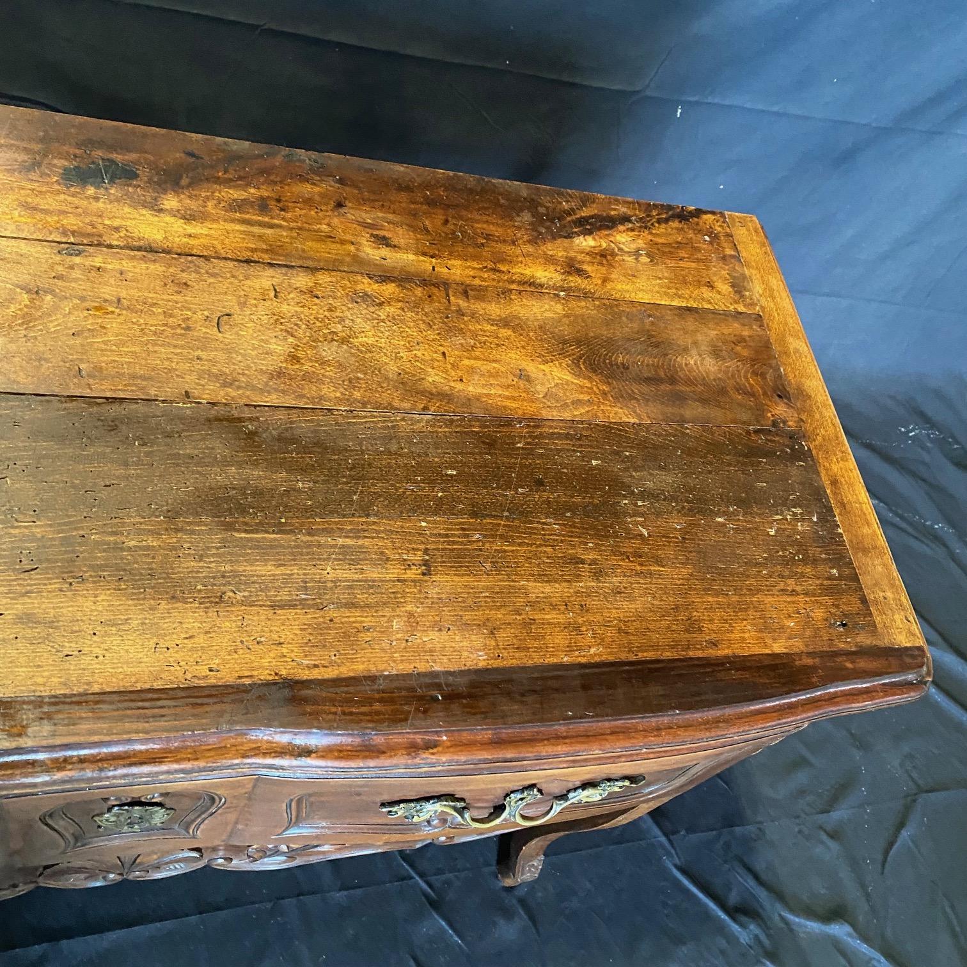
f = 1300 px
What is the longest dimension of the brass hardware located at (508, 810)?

around 7.1 inches

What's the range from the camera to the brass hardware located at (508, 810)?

around 36.3 inches

